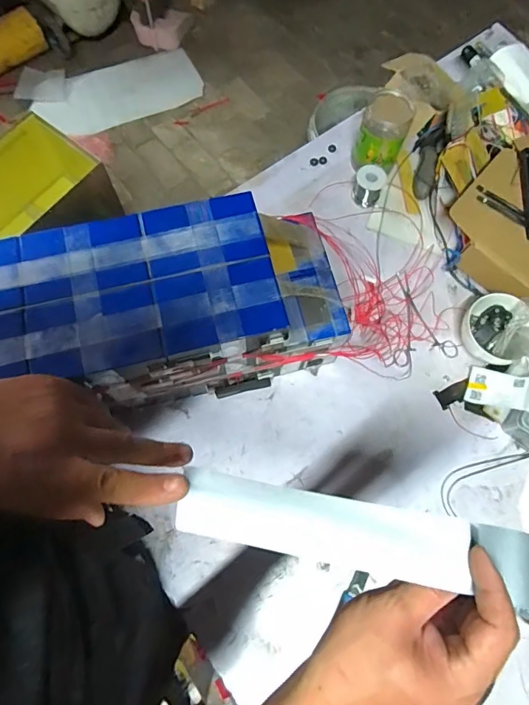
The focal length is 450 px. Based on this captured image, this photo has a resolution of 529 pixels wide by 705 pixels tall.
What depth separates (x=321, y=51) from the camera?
2043mm

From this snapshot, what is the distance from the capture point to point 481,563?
30.6 cm

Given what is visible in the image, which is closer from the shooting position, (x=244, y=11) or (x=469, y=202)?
(x=469, y=202)

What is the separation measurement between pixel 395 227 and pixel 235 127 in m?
1.204

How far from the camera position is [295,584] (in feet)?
2.135

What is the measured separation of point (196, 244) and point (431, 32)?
2229mm

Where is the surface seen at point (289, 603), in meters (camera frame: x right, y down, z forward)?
(0.036, 0.355, 0.642)

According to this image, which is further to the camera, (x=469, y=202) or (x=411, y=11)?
(x=411, y=11)

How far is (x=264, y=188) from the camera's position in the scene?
858 millimetres

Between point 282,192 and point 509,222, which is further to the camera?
point 282,192

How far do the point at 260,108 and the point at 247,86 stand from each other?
16.5 cm

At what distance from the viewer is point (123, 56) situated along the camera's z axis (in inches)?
72.04

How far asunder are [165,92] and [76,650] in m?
1.951

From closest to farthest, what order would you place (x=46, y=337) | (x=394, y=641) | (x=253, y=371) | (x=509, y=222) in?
1. (x=394, y=641)
2. (x=46, y=337)
3. (x=253, y=371)
4. (x=509, y=222)

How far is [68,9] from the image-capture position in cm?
160.7

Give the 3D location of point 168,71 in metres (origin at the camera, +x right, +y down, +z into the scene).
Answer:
(-0.391, -1.140, 1.813)

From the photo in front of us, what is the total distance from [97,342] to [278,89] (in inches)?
68.94

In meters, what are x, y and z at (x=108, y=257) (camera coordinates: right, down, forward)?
(-0.190, -0.116, 0.548)

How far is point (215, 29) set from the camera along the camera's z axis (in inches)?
73.85

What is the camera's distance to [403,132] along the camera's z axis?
77.8 centimetres

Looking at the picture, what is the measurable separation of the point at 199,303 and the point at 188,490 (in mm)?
282

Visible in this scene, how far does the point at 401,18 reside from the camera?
199.4cm

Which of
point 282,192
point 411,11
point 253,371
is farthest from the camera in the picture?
point 411,11
